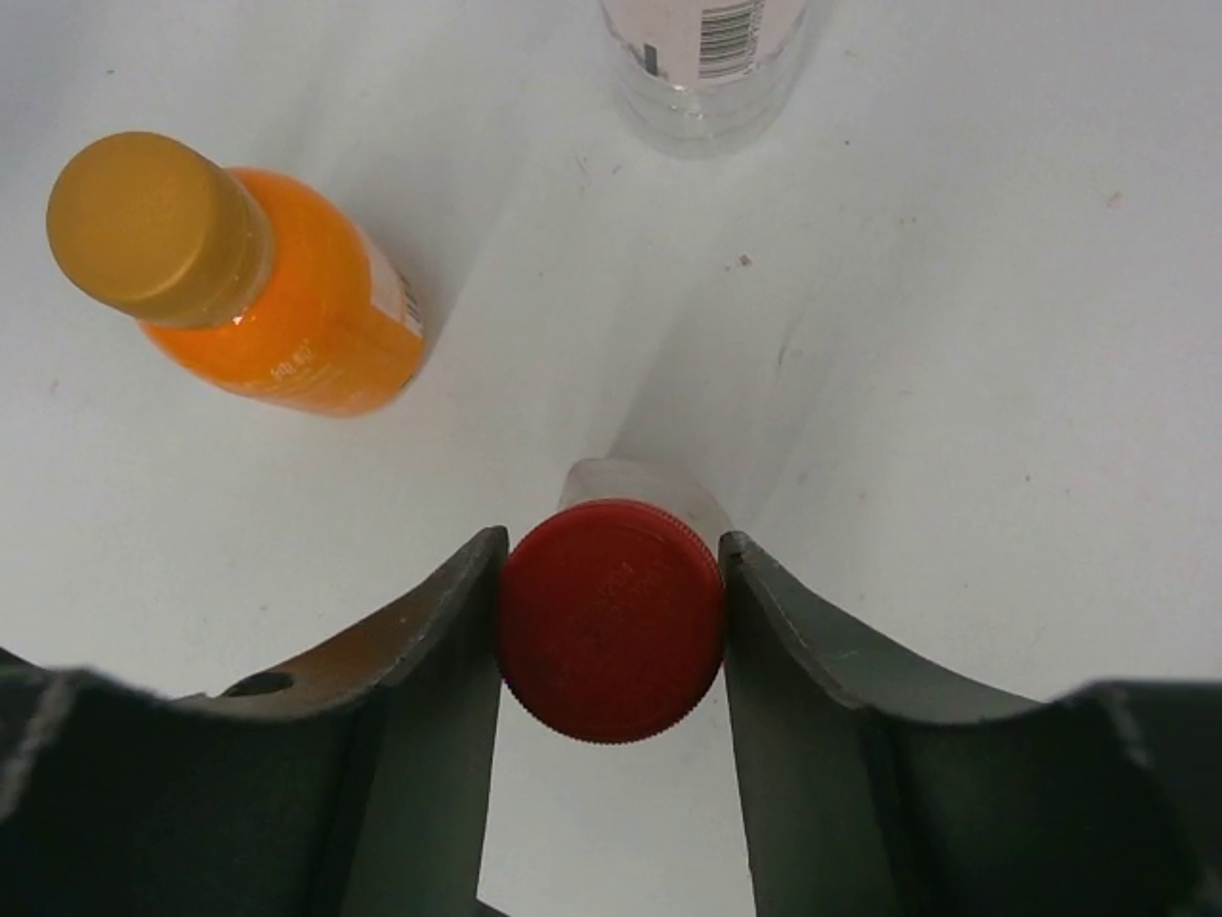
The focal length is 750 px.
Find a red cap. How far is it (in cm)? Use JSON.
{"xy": [613, 602], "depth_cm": 11.9}
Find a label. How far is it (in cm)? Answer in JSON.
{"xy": [388, 287], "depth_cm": 23.4}
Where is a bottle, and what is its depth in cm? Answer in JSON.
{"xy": [249, 277], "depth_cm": 17.6}
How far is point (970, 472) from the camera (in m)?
0.263
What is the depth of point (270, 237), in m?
0.182
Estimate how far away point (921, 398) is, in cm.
26.6
